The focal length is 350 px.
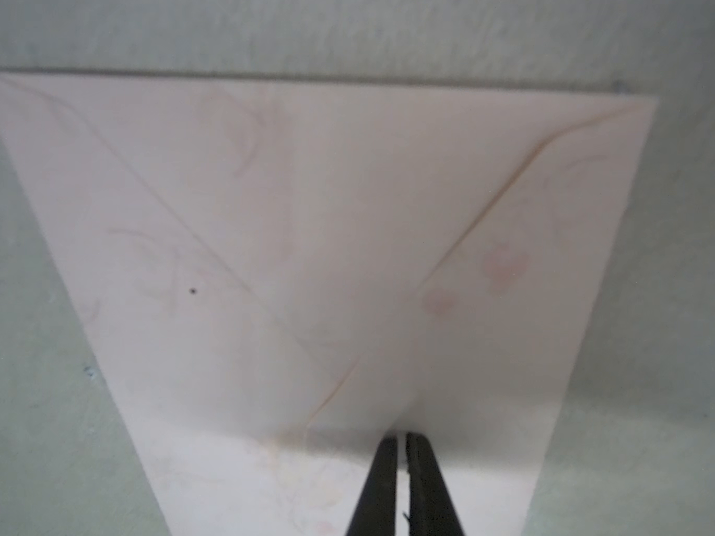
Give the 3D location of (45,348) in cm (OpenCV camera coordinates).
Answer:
(-7.2, 1.7, 9.3)

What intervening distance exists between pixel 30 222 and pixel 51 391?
0.149 feet

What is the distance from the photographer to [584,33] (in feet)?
0.158

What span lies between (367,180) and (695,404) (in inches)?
3.57

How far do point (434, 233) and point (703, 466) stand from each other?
0.096 m

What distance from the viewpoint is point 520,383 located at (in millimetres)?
78

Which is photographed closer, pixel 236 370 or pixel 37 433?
pixel 236 370

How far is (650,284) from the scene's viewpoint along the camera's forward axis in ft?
0.206

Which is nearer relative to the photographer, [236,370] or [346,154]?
[346,154]

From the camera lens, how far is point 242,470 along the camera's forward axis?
105 millimetres

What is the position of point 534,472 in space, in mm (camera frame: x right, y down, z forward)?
(48, 52, 90)

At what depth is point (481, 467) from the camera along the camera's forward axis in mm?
92

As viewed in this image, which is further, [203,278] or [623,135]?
[203,278]

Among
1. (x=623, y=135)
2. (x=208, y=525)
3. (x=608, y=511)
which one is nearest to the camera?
(x=623, y=135)

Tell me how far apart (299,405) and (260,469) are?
0.091ft

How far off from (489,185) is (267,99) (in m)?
0.040

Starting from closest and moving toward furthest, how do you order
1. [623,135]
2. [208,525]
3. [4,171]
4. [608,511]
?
[623,135], [4,171], [608,511], [208,525]

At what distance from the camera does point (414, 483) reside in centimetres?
7.7

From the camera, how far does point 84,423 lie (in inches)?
4.12

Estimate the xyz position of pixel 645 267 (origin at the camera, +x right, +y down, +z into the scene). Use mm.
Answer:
(56, 0, 62)

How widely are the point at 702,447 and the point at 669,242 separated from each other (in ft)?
0.195

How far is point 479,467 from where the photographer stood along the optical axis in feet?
0.302

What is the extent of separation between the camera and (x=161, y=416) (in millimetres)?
99
